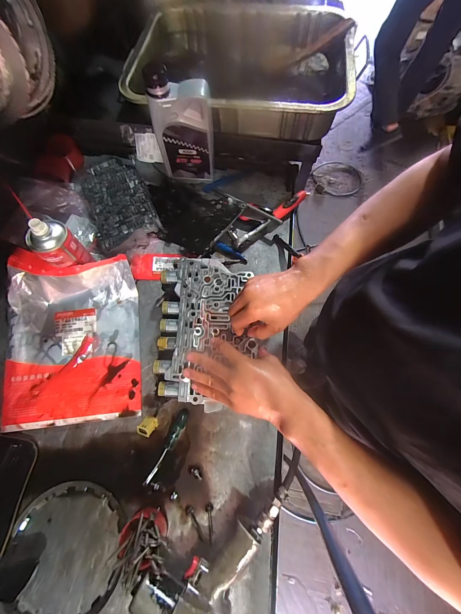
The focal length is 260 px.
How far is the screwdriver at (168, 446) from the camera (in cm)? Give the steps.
Edges: (185, 408), (148, 485)
Real span across the line of sight ~ 15.5 cm
Span in pixels = sqrt((185 - 148)**2 + (485 - 408)**2) = 85 px
Depth = focal length * real span / span in pixels = 260 * 15.5 / 85 = 47.4 cm
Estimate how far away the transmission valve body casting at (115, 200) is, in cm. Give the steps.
Edges: (97, 162), (127, 239)
Real span across the line of sight ~ 19.6 cm
Span in pixels = sqrt((127 - 97)**2 + (239 - 162)**2) = 83 px
Depth = focal length * real span / span in pixels = 260 * 19.6 / 83 = 61.4 cm
